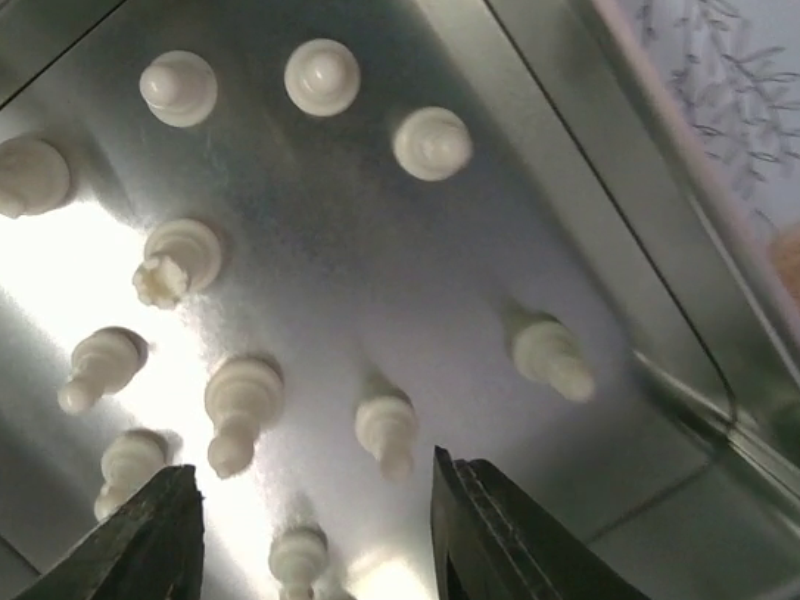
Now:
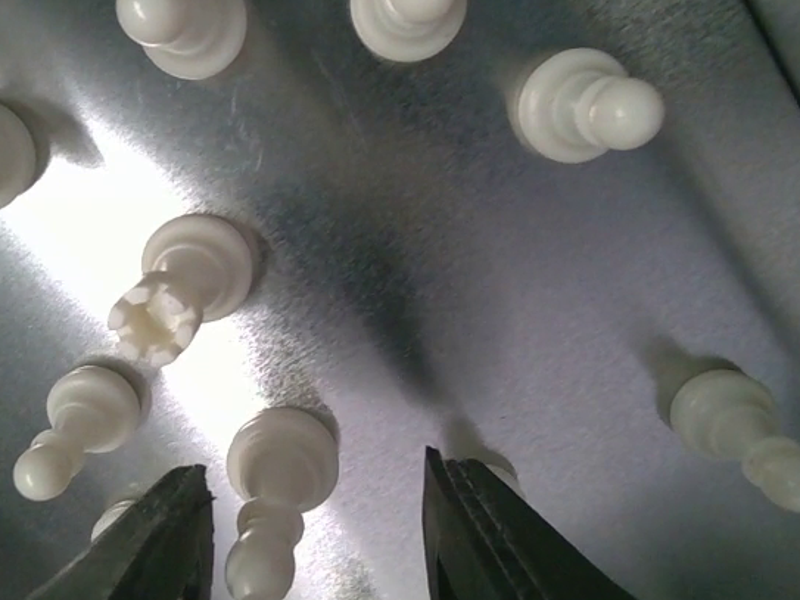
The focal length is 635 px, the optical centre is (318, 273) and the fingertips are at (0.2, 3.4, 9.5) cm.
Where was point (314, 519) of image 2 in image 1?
[268, 437]
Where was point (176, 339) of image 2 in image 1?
[176, 293]
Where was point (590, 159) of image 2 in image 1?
[443, 179]
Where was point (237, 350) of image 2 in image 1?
[211, 314]
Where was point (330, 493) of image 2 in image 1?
[279, 417]
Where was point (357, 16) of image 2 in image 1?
[289, 88]
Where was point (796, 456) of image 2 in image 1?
[577, 368]
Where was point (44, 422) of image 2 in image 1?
[69, 370]
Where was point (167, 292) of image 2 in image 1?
[170, 261]
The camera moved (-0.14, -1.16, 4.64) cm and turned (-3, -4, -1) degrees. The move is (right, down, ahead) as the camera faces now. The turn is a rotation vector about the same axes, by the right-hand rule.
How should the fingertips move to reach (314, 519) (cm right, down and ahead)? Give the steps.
In image 1: (268, 437)
Lens distortion: small
Corrected for the turn = (268, 437) rotated by (3, 4, 1) degrees = (310, 401)
Disparity in y = 401 - 519 = -118 px
Pixels from centre = 401 - 273 = 128 px
Depth = (focal length · move down - pixels from centre · move ahead) / disparity = (635 · (-1.16) - 128 · 4.64) / (-118) = (-736.6 - 593.92) / (-118) = -1330.52 / (-118) = 11.3 cm
Right of the camera = (x - centre x) · depth / focal length = (314 - 318) · 11.3 / 635 = -0.1 cm
Down from the camera = (y - centre y) · depth / focal length = (519 - 273) · 11.3 / 635 = 4.4 cm
Offset = (right, down, depth) - fingertips = (-0.1, 4.4, 11.3) - (0.2, 3.4, 9.5) = (-0.3, 1.0, 1.8) cm
Between the fingers? maybe
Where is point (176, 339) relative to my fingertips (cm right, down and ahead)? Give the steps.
In image 1: (176, 293)
Lens distortion: small
Corrected for the turn = (176, 293) rotated by (3, 4, 1) degrees = (222, 258)
Disparity in y = 258 - 339 = -81 px
Pixels from centre = 258 - 273 = -15 px
Depth = (focal length · move down - pixels from centre · move ahead) / disparity = (635 · (-1.16) - (-15) · 4.64) / (-81) = (-736.6 - (-69.6)) / (-81) = -667 / (-81) = 8.2 cm
Right of the camera = (x - centre x) · depth / focal length = (176 - 318) · 8.2 / 635 = -1.8 cm
Down from the camera = (y - centre y) · depth / focal length = (339 - 273) · 8.2 / 635 = 0.9 cm
Offset = (right, down, depth) - fingertips = (-1.8, 0.9, 8.2) - (0.2, 3.4, 9.5) = (-2.0, -2.5, -1.3) cm
Between the fingers? no
